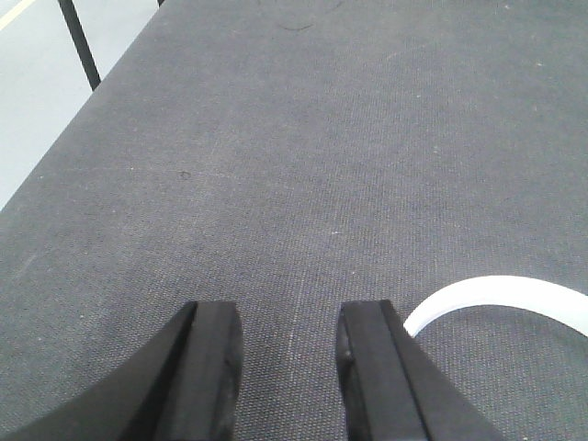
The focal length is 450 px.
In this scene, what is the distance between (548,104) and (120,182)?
0.396 meters

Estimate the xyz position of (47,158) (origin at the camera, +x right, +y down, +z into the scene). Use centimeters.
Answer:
(-19.3, -3.2, 38.0)

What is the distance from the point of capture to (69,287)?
0.304 metres

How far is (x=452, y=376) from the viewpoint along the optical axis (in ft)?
0.873

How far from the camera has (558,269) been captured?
31.5 cm

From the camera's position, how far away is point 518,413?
25.3 cm

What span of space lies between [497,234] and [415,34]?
27.9cm

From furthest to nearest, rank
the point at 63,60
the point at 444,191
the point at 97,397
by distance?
1. the point at 63,60
2. the point at 444,191
3. the point at 97,397

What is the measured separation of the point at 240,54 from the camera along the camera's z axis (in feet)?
1.606

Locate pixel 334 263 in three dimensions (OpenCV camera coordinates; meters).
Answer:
(0.038, 0.046, 0.317)

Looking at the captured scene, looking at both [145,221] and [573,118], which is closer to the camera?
[145,221]

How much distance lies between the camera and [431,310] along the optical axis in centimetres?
27.8

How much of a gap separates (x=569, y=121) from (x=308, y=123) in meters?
0.239

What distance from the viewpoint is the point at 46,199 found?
1.162 ft

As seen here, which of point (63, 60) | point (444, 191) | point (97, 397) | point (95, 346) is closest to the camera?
point (97, 397)

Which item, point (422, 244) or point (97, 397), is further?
point (422, 244)

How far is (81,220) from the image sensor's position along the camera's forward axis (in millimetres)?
341

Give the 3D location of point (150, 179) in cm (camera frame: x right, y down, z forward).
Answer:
(-10.5, -1.4, 36.8)

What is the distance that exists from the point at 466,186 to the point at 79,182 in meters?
0.309

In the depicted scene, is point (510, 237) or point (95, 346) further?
point (510, 237)

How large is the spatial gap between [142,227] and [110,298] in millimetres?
59

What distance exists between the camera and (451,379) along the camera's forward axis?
26.5 cm

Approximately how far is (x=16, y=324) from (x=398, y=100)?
36.0cm
